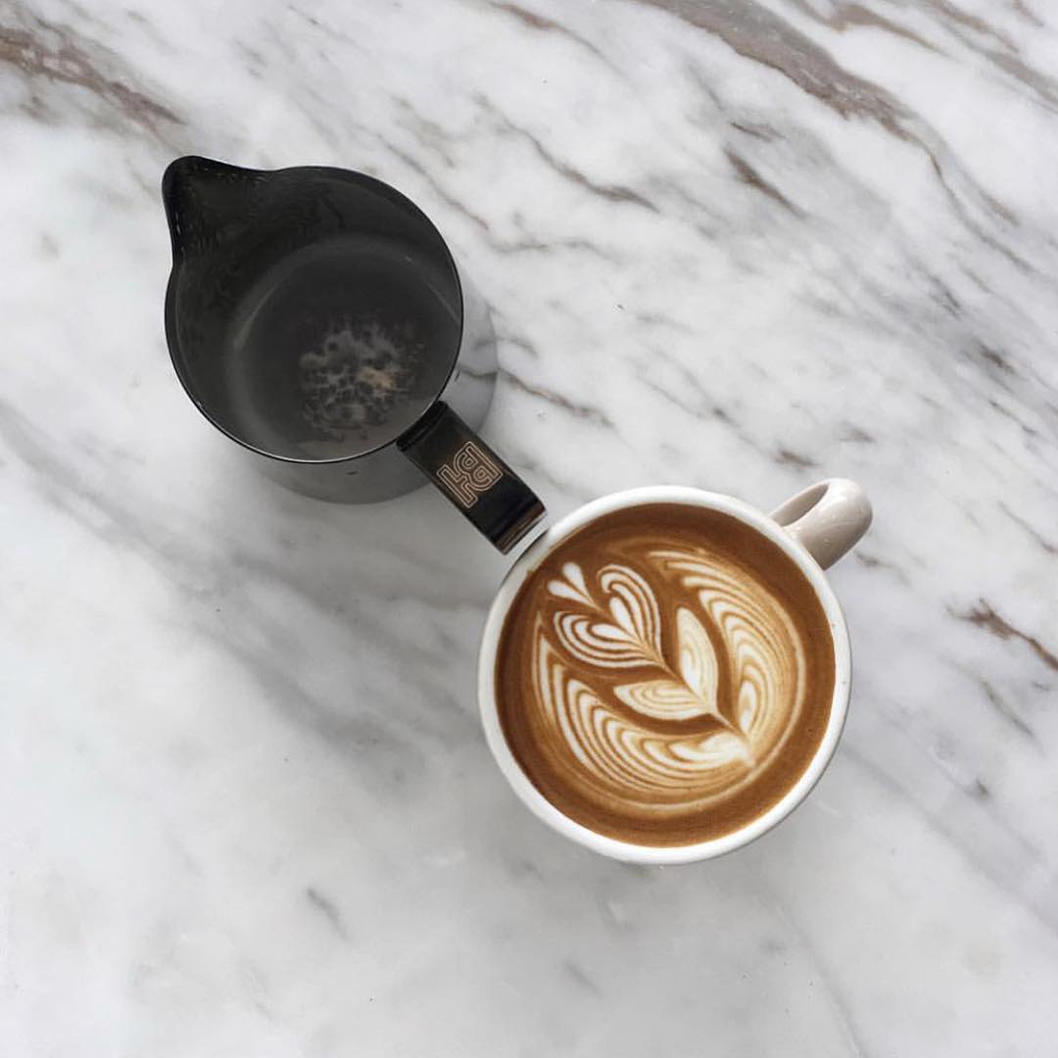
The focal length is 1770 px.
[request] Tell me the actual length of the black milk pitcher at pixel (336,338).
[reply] My estimate is 14.0 centimetres.
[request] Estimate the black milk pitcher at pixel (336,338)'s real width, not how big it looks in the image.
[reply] I'd put it at 7.9 centimetres.
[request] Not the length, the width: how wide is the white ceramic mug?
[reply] It's about 9.2 centimetres across.
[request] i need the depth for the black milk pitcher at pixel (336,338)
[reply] Maybe 49.6 centimetres.
